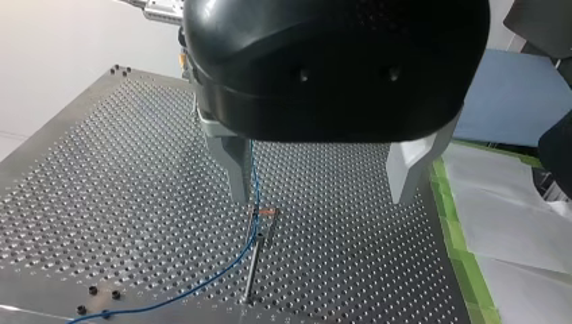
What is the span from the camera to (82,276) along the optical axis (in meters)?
0.55

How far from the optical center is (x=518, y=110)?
3.969 ft

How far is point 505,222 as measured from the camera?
33.09 inches

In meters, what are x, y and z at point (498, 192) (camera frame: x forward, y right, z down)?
(0.936, 0.472, 0.040)

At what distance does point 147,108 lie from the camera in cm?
92.5

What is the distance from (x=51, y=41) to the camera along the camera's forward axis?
4.990 ft

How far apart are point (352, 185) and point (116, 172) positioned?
17.71 inches

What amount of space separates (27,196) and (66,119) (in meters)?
0.24

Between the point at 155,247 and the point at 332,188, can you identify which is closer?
the point at 155,247

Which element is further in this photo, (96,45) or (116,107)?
(96,45)

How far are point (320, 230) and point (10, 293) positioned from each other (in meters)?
0.45

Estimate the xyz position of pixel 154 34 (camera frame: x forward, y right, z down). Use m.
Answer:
(1.479, -0.489, -0.504)

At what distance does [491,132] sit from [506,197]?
28.1 cm

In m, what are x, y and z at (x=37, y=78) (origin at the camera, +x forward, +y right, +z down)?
(1.619, -0.999, -0.377)

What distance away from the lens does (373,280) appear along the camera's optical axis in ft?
2.11

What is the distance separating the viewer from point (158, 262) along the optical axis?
591mm

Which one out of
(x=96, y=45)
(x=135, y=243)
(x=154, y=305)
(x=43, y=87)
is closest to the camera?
(x=154, y=305)

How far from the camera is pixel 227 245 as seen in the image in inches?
25.31

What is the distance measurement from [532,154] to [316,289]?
2.790ft

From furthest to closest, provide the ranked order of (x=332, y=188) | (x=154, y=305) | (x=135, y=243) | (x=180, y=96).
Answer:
(x=180, y=96) > (x=332, y=188) > (x=135, y=243) > (x=154, y=305)

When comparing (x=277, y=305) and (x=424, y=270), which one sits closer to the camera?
(x=277, y=305)

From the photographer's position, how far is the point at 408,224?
76.9 cm

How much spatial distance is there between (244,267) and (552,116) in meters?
1.06
